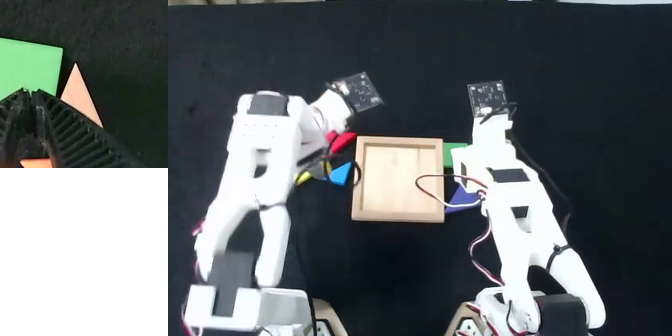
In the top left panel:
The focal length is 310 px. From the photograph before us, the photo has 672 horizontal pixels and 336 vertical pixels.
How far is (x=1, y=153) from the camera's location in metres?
0.095

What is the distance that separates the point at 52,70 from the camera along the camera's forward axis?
154 millimetres

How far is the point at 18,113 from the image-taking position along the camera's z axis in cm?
11.5

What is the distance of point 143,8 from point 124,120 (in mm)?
61

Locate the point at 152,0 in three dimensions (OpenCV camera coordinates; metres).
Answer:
(0.038, -0.046, 0.173)

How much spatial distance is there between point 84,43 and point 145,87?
40 millimetres

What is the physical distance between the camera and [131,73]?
16.9cm

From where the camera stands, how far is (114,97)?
16.7 centimetres

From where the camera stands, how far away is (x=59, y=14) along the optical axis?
16.6 cm

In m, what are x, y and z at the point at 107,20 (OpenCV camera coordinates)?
(0.013, -0.034, 0.169)

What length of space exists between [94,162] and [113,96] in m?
0.076

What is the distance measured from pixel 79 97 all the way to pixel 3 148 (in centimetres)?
6.6

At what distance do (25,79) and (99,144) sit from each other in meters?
0.065

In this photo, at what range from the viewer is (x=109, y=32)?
0.554 ft

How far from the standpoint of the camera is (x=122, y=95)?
16.8 centimetres

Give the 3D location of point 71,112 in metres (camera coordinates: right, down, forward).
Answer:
(-0.005, 0.011, 0.117)

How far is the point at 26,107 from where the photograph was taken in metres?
0.125
